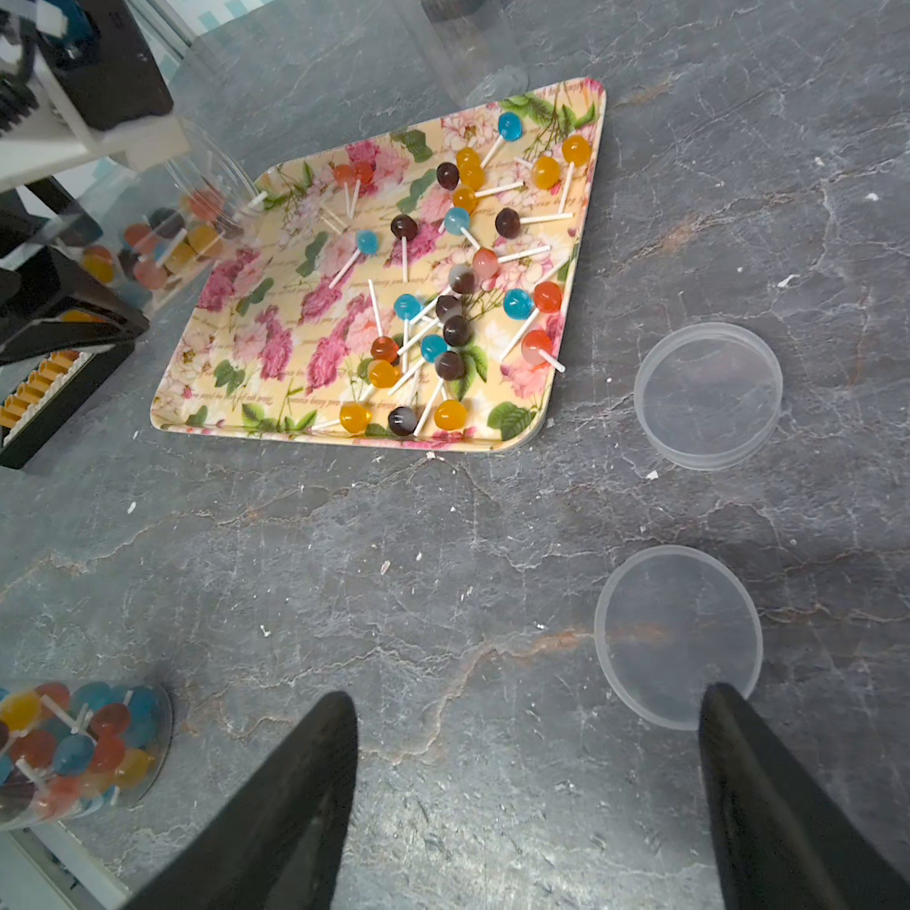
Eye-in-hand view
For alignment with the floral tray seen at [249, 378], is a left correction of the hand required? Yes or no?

Yes.

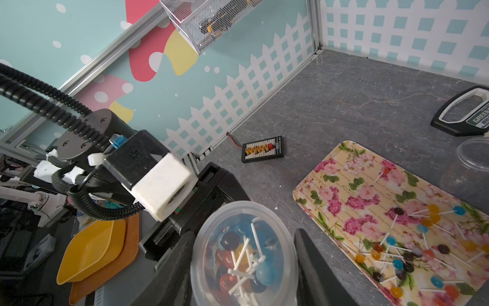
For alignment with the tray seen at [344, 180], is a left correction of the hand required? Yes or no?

No.

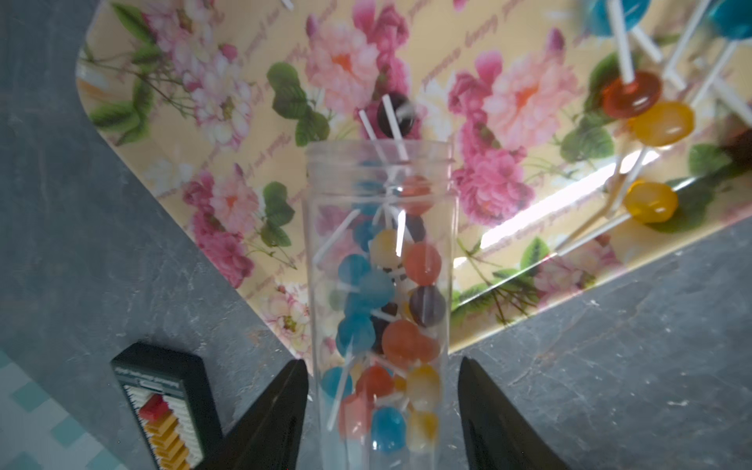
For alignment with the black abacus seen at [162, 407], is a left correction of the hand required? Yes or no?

Yes.

